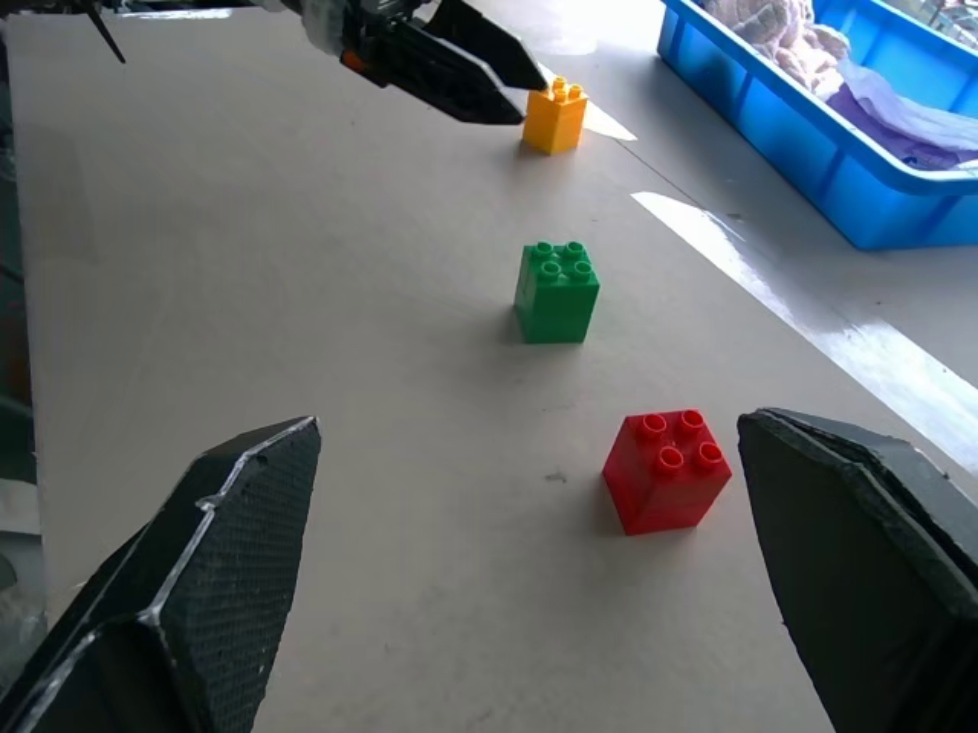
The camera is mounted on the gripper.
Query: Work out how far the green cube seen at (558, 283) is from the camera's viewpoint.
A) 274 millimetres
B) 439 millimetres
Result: A
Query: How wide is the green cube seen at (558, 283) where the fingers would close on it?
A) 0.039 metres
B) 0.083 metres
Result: A
